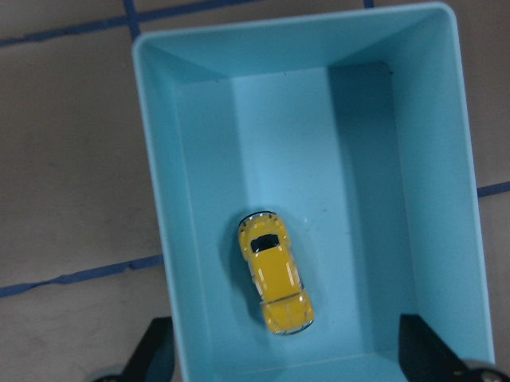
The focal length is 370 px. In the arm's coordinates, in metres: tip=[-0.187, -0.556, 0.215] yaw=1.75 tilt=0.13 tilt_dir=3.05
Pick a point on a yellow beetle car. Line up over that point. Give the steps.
Yellow beetle car: at (275, 270)
Where the gripper would land: (264, 262)
Offset right in the picture ≈ 0.010 m
Offset up in the picture ≈ -0.008 m
Picture right, in the arm's axes = (cos(yaw), sin(yaw)) = (cos(1.75), sin(1.75)) = (-0.178, 0.984)
Picture up, in the arm's axes = (-sin(yaw), cos(yaw)) = (-0.984, -0.178)
Move = offset right × picture right + offset up × picture up = 0.010 × (-0.178, 0.984) + (-0.008) × (-0.984, -0.178) = (0.006, 0.011) m
Target = tip + move = (-0.187, -0.556) + (0.006, 0.011) = (-0.181, -0.545) m
Distance to move = √(0.006² + 0.011²) = 0.013 m
Lined up before moving (within 0.02 m)? 0.013 < 0.02, so yes
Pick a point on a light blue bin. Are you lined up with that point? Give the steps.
Light blue bin: at (154, 159)
Where the gripper would land: (264, 262)
Offset right in the picture ≈ -0.083 m
Offset up in the picture ≈ 0.087 m
Picture right, in the arm's axes = (cos(yaw), sin(yaw)) = (cos(1.75), sin(1.75)) = (-0.178, 0.984)
Picture up, in the arm's axes = (-sin(yaw), cos(yaw)) = (-0.984, -0.178)
Move = offset right × picture right + offset up × picture up = -0.083 × (-0.178, 0.984) + 0.087 × (-0.984, -0.178) = (-0.071, -0.097) m
Target = tip + move = (-0.187, -0.556) + (-0.071, -0.097) = (-0.258, -0.653) m
Distance to move = √((-0.071)² + (-0.097)²) = 0.120 m
Lined up (within 0.02 m)? 0.120 ≥ 0.02, so no
